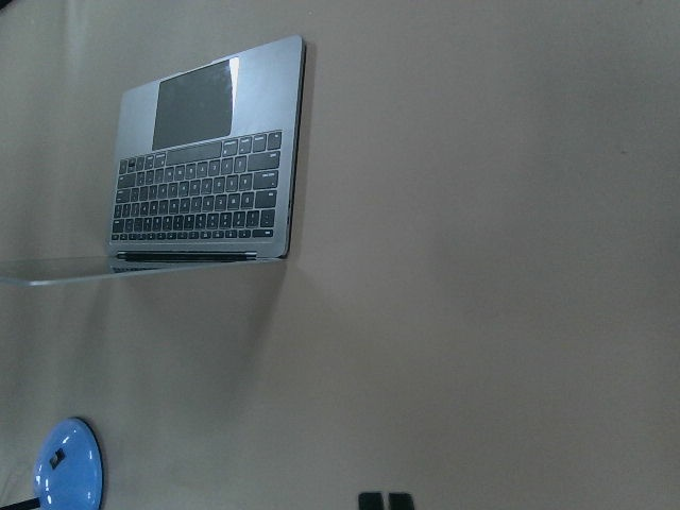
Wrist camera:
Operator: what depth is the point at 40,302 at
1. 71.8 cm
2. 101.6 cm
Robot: 1
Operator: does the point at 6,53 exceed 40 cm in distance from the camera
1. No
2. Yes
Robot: 2
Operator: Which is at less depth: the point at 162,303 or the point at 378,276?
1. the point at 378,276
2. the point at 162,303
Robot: 1
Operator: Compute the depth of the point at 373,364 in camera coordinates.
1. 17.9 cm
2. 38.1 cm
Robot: 2
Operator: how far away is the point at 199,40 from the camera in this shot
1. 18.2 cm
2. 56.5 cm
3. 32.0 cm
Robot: 2
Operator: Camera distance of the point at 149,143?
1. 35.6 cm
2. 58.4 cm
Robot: 2
